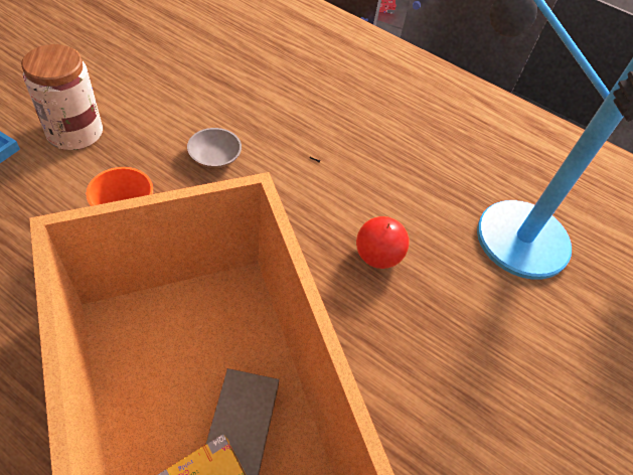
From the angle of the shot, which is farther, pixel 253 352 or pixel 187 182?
pixel 187 182

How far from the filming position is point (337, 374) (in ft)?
1.667

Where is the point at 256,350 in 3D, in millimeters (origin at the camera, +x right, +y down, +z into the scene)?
(-76, 142, 692)

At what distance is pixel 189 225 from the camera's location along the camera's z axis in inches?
25.72

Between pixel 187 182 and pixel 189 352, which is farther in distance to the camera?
pixel 187 182

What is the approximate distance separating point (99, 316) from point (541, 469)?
1.861 feet

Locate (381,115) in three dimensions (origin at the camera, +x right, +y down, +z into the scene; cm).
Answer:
(11.7, -21.9, 98.7)

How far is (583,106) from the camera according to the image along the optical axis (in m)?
2.449

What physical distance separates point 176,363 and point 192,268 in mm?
126

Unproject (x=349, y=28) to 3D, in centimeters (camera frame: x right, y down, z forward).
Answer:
(6.8, -43.0, 113.6)

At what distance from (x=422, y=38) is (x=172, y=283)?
1.525 meters

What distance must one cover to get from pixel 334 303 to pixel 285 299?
0.376 feet

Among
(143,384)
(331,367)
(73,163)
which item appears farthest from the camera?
(73,163)

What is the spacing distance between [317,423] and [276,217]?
24.1 centimetres

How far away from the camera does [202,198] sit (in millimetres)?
623

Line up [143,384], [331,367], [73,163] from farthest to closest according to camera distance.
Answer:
1. [73,163]
2. [143,384]
3. [331,367]

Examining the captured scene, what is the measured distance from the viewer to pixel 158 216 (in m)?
0.621

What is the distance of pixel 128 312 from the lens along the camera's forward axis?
0.704 meters

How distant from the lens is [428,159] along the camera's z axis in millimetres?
932

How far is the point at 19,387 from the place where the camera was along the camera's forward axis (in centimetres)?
63.6

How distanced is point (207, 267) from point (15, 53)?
1.929ft

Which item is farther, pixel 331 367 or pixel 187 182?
pixel 187 182

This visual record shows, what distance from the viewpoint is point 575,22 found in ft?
7.384
